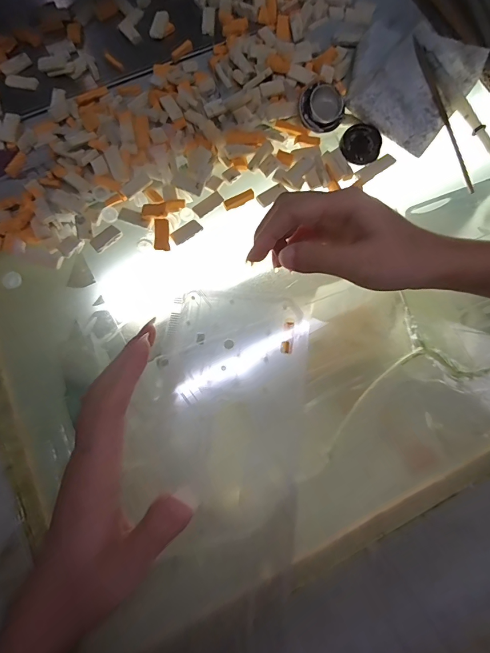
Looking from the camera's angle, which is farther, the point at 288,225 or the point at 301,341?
the point at 301,341

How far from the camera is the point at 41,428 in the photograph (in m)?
0.253

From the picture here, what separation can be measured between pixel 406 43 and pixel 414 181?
11.6 cm

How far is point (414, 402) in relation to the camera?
0.252m

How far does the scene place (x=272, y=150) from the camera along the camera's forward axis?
0.923 feet

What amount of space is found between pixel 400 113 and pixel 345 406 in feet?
0.753

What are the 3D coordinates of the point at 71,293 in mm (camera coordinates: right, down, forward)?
(-125, -24, 272)

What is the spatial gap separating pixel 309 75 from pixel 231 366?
0.800 ft

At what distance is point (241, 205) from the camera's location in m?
0.281

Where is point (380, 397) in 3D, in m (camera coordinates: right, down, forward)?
(0.092, 0.048, 0.253)

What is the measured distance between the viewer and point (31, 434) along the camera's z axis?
25.2cm

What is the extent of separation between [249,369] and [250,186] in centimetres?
14.0

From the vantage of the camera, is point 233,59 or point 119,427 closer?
point 119,427

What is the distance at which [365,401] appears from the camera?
0.832 ft

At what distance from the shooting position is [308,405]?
0.253m

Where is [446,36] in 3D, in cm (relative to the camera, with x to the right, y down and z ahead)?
(17.6, -25.3, 30.5)

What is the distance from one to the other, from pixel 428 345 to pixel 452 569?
0.132 meters

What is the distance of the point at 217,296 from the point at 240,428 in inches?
3.56

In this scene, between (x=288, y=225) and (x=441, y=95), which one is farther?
(x=441, y=95)

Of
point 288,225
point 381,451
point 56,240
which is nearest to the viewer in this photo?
point 288,225

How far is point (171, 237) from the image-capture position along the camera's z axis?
0.894ft

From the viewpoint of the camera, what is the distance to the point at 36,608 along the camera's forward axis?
0.213m

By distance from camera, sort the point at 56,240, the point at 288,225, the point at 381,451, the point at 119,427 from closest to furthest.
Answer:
the point at 119,427, the point at 288,225, the point at 381,451, the point at 56,240
